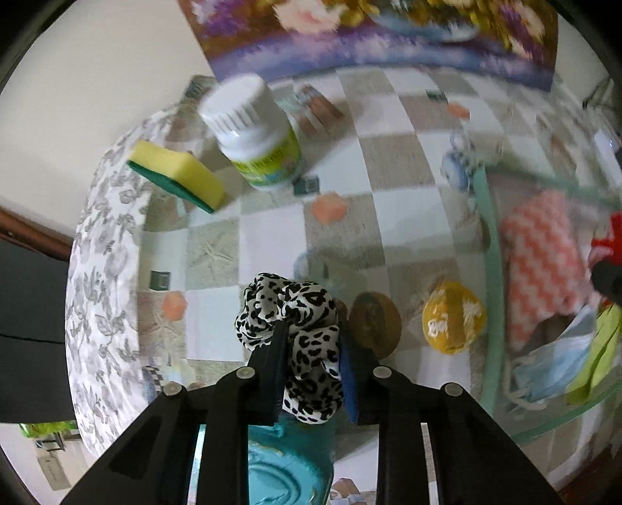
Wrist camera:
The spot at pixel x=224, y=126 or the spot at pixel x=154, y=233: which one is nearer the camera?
The spot at pixel x=224, y=126.
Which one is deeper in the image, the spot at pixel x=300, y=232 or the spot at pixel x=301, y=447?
The spot at pixel x=300, y=232.
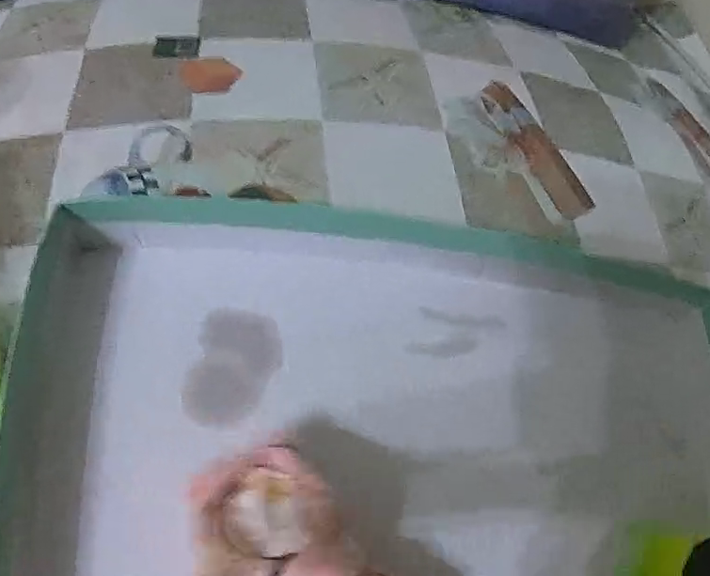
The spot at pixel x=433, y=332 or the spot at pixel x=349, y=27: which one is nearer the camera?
The spot at pixel x=433, y=332.
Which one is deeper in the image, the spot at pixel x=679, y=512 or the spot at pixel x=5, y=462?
The spot at pixel x=679, y=512.
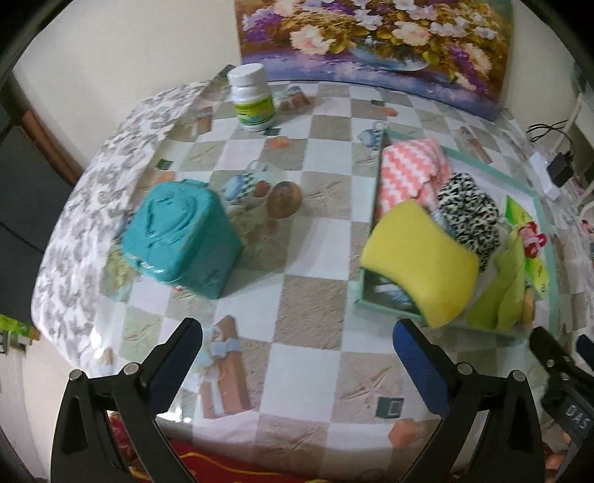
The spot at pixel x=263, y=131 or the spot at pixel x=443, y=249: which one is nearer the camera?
The spot at pixel x=443, y=249.
